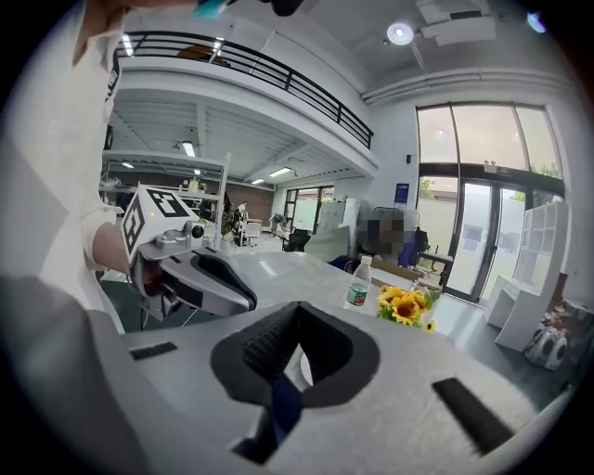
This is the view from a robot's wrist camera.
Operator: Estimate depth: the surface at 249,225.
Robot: 4.78 meters.
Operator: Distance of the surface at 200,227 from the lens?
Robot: 0.17 meters.
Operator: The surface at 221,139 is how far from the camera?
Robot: 2.78 meters.
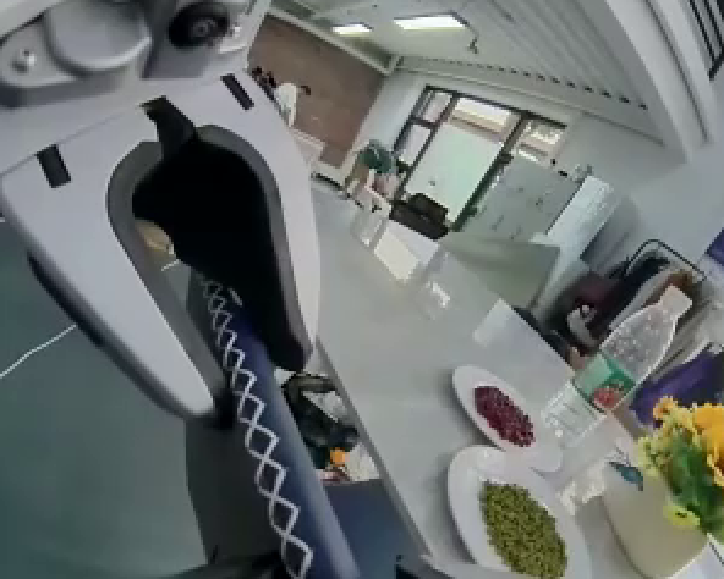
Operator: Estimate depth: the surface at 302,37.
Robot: 5.86 meters.
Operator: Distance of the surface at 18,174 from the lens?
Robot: 0.09 meters.
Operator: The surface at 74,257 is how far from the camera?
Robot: 0.09 meters.
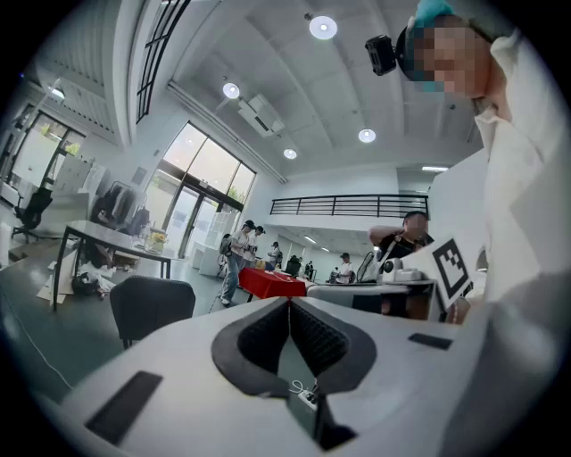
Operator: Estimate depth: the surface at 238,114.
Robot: 4.22 meters.
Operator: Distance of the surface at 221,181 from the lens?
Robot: 4.80 meters.
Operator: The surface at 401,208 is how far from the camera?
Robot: 3.44 meters.
